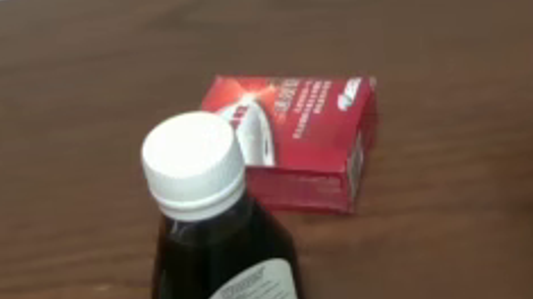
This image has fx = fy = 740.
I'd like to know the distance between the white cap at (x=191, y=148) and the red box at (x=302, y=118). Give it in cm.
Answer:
13.4 centimeters
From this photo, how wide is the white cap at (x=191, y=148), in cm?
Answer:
2.9 centimeters
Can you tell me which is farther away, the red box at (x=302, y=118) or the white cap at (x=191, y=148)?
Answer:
the red box
